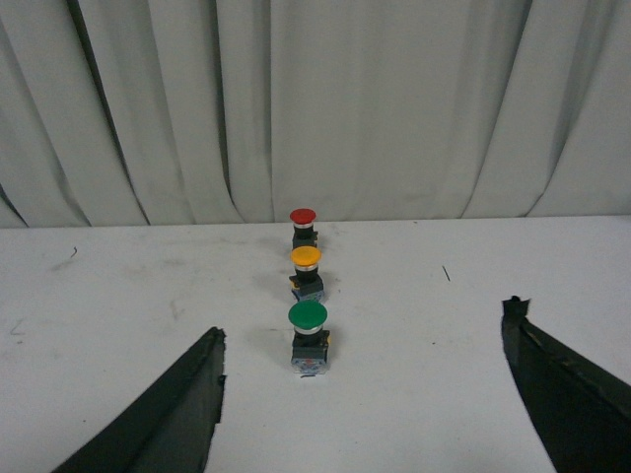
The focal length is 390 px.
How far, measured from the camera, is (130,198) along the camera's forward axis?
2.197 ft

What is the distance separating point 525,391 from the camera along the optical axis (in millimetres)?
86

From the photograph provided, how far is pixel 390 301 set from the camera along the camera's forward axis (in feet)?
1.695

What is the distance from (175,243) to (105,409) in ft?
1.027

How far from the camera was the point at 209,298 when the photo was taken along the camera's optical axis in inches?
20.84

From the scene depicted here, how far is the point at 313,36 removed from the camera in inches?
20.48

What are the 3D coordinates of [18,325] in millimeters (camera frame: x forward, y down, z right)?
(489, 106, -375)

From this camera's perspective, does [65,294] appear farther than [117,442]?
Yes

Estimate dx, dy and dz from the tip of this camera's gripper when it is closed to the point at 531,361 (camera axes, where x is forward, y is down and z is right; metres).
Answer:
(-0.018, 0.003, 0.038)

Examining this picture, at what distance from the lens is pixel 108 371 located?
0.425 metres

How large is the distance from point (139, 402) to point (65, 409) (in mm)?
402

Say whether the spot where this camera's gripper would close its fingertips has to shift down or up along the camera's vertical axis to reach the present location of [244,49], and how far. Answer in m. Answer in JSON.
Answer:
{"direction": "up", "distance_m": 0.280}

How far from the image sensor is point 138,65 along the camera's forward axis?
54.0cm

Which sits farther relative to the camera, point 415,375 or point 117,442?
point 415,375

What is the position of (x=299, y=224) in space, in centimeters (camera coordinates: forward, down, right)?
(55.8, -2.4, -2.4)

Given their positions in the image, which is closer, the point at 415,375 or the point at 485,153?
the point at 415,375

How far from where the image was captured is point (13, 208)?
27.77 inches

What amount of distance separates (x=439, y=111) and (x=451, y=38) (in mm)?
97

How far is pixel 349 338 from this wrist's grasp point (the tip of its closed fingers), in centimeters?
37.2

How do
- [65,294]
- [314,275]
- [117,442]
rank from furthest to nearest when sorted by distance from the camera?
[65,294], [314,275], [117,442]

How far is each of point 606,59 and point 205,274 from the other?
0.636 metres

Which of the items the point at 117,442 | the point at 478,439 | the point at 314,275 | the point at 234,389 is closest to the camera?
the point at 117,442

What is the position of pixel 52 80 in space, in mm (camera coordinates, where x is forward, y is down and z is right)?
(541, -224, -367)

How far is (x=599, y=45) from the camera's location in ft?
1.761

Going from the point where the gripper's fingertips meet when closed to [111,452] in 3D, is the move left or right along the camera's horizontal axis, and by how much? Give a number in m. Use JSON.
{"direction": "left", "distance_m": 0.042}

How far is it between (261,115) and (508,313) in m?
0.547

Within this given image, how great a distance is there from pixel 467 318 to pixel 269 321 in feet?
0.805
